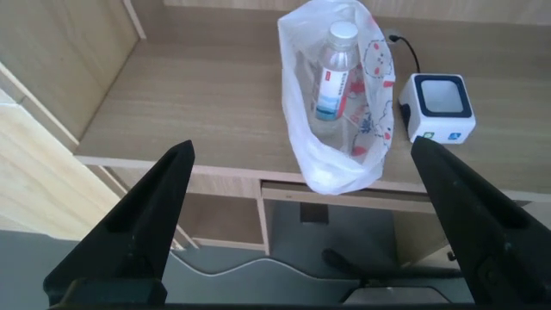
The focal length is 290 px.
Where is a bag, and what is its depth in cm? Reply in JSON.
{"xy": [341, 170], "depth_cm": 39.4}
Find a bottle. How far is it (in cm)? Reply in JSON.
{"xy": [339, 58], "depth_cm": 37.1}
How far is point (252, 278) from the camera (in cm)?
103.2
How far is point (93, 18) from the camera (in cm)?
51.3
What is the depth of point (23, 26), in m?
0.39
